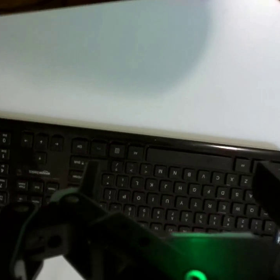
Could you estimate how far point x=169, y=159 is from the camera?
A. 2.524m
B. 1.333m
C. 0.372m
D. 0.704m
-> C
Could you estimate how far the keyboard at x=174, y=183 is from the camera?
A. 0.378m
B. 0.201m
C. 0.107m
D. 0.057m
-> A
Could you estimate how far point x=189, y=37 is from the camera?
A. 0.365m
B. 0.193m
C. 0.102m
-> A
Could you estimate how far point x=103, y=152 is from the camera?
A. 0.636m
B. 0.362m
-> B
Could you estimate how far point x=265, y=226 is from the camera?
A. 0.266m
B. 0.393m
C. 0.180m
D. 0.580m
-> B
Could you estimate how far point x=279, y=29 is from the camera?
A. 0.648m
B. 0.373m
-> B
